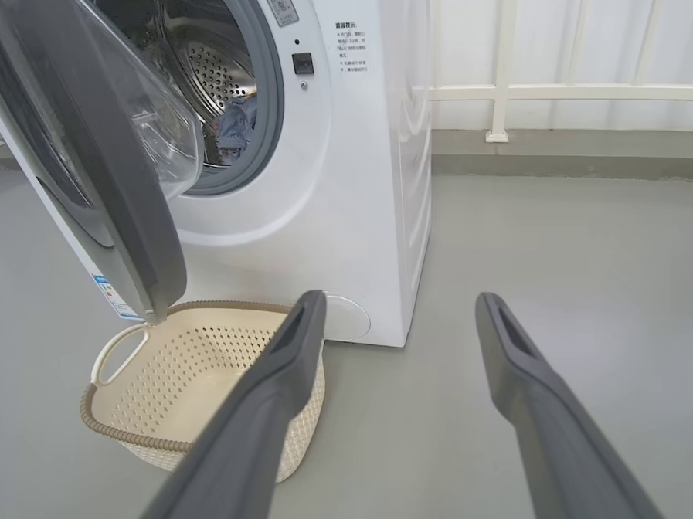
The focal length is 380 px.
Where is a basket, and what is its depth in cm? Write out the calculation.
Position in the image: (147, 408)
Edge pixels: (116, 439), (218, 301)
Span in the image = sqrt((218 - 116)^2 + (439 - 301)^2) = 172 px
Physical span ≈ 21.7 cm
Distance = focal length * physical span / span in the image = 380 * 21.7 / 172 = 47.9 cm
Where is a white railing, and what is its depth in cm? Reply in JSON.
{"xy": [501, 91], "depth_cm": 111.1}
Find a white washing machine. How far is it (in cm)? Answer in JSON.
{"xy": [185, 212], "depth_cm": 56.0}
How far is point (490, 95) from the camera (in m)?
1.119
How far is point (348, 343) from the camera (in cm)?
65.7
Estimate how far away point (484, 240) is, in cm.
91.1
